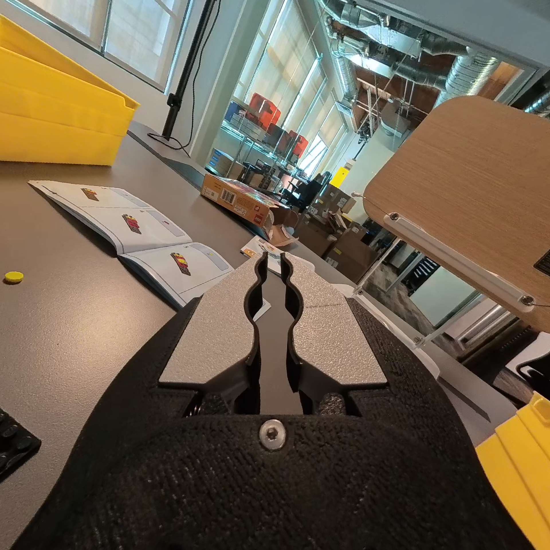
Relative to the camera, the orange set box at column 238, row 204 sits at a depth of 0.462 metres.
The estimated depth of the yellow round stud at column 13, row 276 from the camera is 0.149 metres.
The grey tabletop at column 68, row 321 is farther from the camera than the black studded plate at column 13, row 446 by 0.052 metres.
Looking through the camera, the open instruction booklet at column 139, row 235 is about 0.246 metres away.
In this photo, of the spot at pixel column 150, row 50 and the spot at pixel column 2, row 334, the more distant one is the spot at pixel column 150, row 50.
